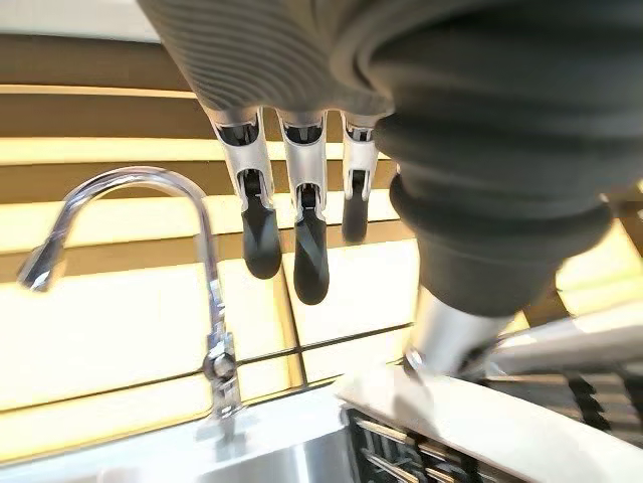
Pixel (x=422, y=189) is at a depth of 2.9in.
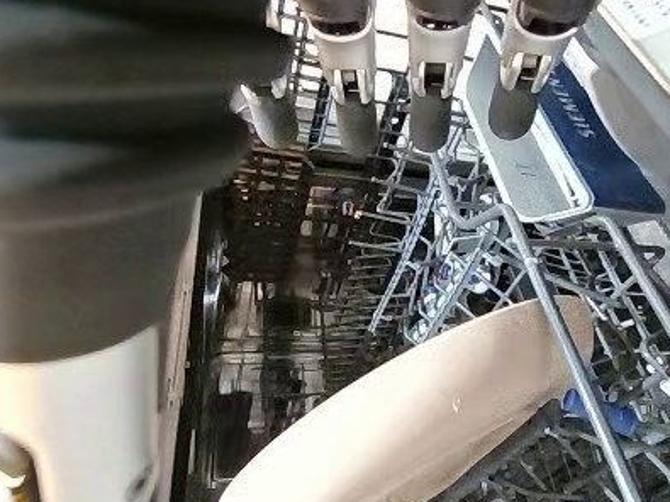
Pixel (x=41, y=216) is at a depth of 1.9in.
